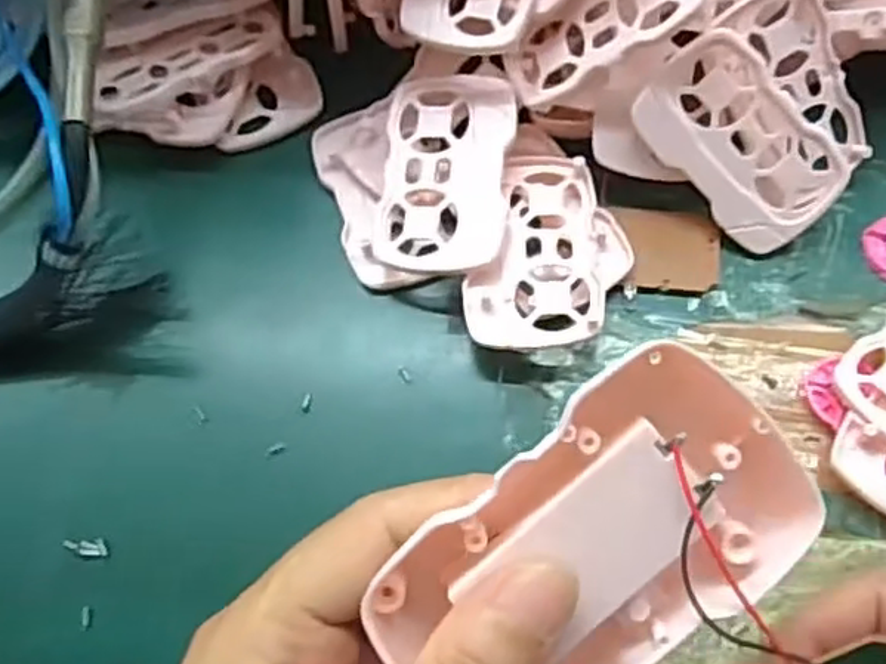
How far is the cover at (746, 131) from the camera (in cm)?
36.7
